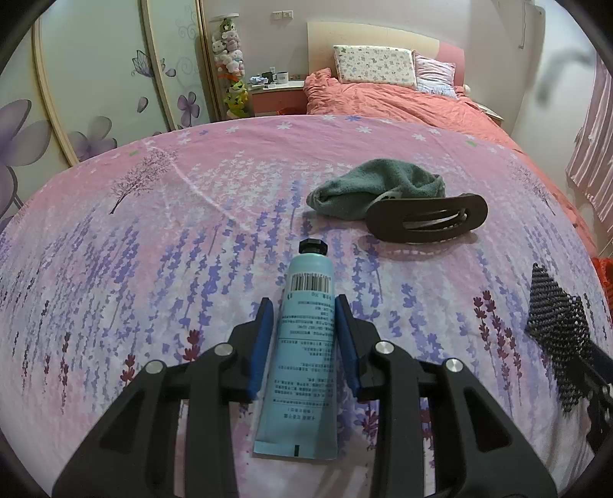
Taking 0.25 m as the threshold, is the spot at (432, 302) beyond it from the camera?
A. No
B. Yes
A
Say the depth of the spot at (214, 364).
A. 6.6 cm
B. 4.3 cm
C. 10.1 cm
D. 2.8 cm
A
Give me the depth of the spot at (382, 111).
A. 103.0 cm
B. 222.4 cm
A
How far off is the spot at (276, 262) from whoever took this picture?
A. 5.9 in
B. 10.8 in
A
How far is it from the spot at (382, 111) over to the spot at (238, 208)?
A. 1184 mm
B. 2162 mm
A
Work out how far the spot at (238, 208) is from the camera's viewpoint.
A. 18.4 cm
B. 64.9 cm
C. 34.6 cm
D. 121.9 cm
A
